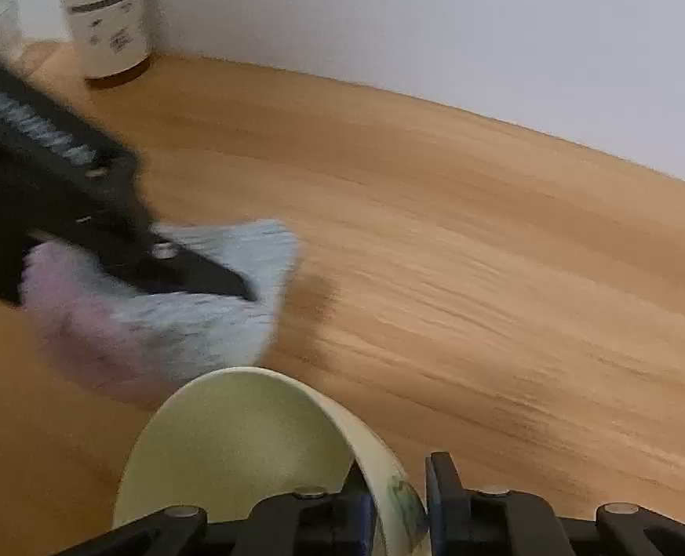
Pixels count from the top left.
The picture puts the spot at pixel (369, 315) at a depth of 32.7 centimeters.
In camera coordinates, the spot at pixel (261, 164) has a depth of 42.8 centimeters.
The spot at pixel (365, 381) has a depth from the camera of 29.8 centimeters.
